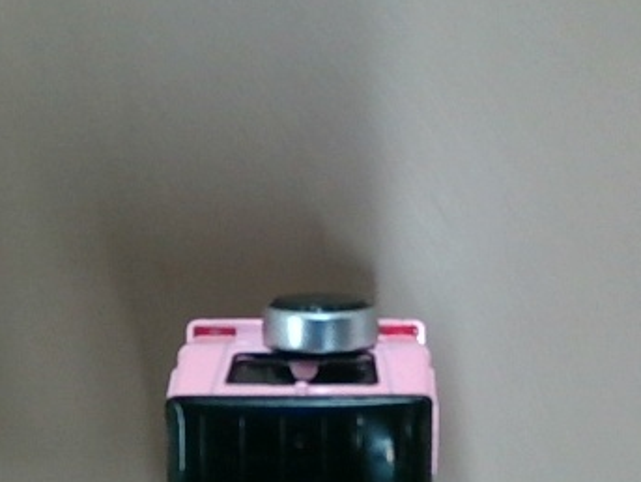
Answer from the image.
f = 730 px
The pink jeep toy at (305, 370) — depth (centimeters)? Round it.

13 centimeters

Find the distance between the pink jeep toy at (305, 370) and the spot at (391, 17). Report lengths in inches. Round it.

4 inches

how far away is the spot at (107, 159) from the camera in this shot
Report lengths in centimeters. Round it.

18 centimeters

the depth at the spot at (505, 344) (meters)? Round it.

0.19 meters

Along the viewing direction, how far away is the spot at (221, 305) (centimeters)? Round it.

19 centimeters

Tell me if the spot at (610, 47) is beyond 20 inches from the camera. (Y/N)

N

